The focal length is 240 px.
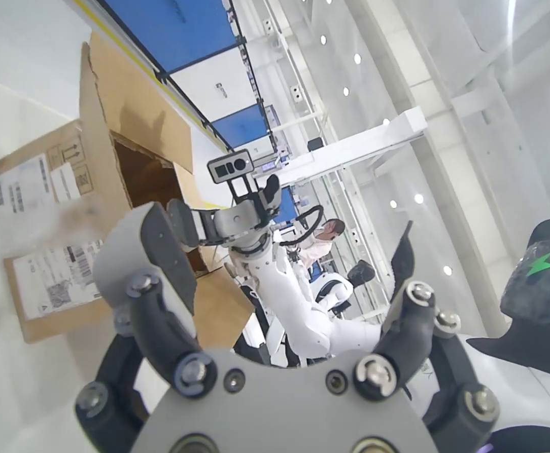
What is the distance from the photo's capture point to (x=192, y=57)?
2.760 metres

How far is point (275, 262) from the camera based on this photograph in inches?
17.70

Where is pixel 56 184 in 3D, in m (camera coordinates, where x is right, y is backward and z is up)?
(-0.248, -0.269, 0.048)

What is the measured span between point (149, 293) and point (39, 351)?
36.8 centimetres

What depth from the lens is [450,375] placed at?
6.7 centimetres

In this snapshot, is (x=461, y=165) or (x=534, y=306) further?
(x=461, y=165)

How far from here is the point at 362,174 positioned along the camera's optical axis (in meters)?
6.447

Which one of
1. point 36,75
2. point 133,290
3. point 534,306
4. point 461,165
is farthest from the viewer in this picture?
point 461,165

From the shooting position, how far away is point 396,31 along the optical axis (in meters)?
3.997

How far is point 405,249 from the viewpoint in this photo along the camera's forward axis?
0.357 feet

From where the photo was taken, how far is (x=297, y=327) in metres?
0.515

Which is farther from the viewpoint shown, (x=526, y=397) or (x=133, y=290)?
(x=526, y=397)

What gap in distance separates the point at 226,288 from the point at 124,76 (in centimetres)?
39.7

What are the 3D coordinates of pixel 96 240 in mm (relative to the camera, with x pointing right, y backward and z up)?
(-195, -266, -15)

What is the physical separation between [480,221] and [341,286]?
12.348 ft

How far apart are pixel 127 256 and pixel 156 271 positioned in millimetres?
11

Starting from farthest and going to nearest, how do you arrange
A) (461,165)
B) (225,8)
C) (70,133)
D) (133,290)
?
(461,165) > (225,8) > (70,133) > (133,290)

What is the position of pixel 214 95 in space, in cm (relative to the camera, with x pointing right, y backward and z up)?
(-91.8, -354.0, 198.2)

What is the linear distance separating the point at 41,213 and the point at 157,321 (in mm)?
312

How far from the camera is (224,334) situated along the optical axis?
0.373 metres

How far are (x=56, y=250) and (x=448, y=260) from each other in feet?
20.530

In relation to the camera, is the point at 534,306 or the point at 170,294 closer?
the point at 170,294

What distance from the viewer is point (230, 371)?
2.49 inches
